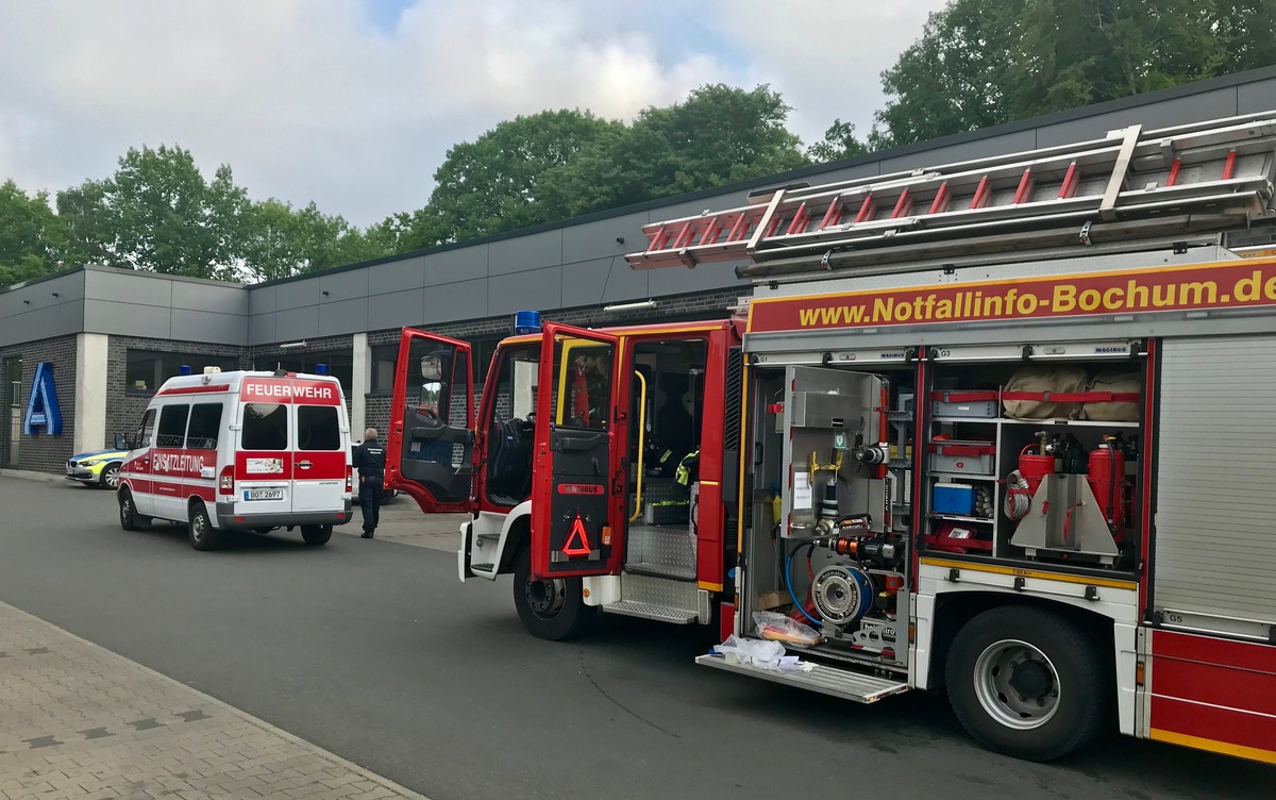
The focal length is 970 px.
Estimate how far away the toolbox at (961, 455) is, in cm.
573.8
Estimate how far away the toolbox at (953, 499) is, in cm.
571.9
